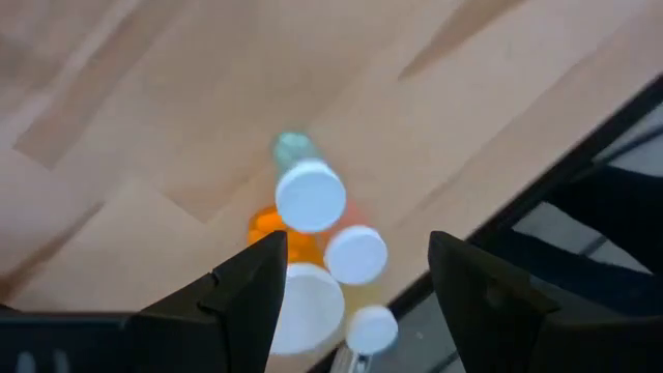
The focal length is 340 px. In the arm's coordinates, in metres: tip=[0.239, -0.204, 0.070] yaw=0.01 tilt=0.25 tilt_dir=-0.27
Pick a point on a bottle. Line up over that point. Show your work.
Bottle: pixel (309, 322)
Spot straight below the gripper: (338, 202)
Error right in the picture ≈ -0.016 m
Error up in the picture ≈ -0.061 m
Picture right, in the arm's axes = (cos(yaw), sin(yaw)) = (cos(0.01), sin(0.01)) = (1.000, 0.010)
Picture up, in the arm's axes = (-sin(yaw), cos(yaw)) = (-0.010, 1.000)
Move = error right × picture right + error up × picture up = -0.016 × (1.000, 0.010) + (-0.061) × (-0.010, 1.000) = (-0.015, -0.061) m
Goal = tip + move = (0.239, -0.204) + (-0.015, -0.061) = (0.224, -0.265) m
Length of the move = √((-0.015)² + (-0.061)²) = 0.063 m
Already lined up (within 0.02 m)? 0.063 ≥ 0.02, so no
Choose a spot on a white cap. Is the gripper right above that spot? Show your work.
White cap: pixel (309, 187)
Spot straight below the gripper: (338, 202)
Error right in the picture ≈ -0.012 m
Error up in the picture ≈ 0.008 m
Picture right, in the arm's axes = (cos(yaw), sin(yaw)) = (cos(0.01), sin(0.01)) = (1.000, 0.010)
Picture up, in the arm's axes = (-sin(yaw), cos(yaw)) = (-0.010, 1.000)
Move = error right × picture right + error up × picture up = -0.012 × (1.000, 0.010) + 0.008 × (-0.010, 1.000) = (-0.012, 0.008) m
Goal = tip + move = (0.239, -0.204) + (-0.012, 0.008) = (0.227, -0.196) m
Length of the move = √((-0.012)² + 0.008²) = 0.014 m
Lined up (within 0.02 m)? 0.014 < 0.02, so yes
